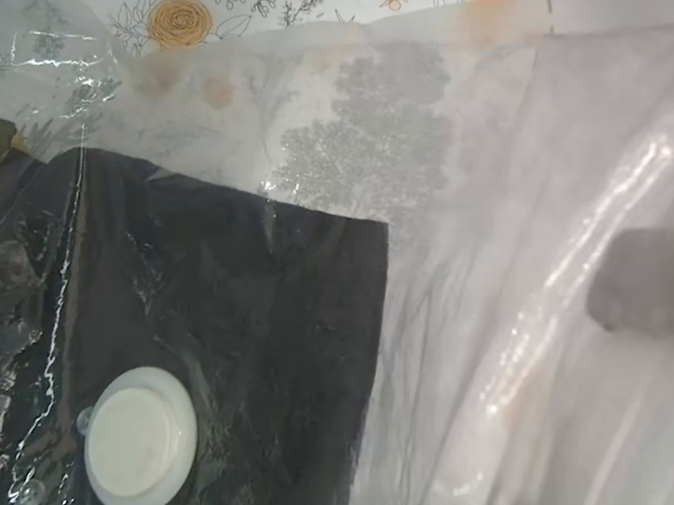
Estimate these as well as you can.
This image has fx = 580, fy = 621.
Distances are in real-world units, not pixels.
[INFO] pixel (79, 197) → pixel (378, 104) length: 0.177 m
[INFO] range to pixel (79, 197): 0.282 m
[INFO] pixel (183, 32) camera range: 0.359 m
